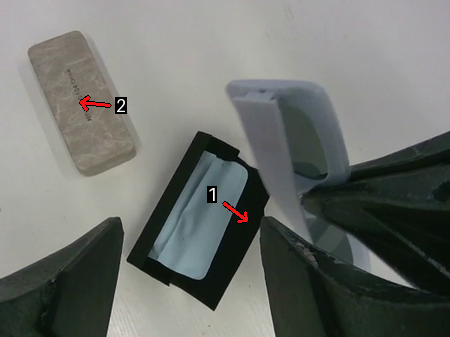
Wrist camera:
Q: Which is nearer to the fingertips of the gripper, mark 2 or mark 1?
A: mark 1
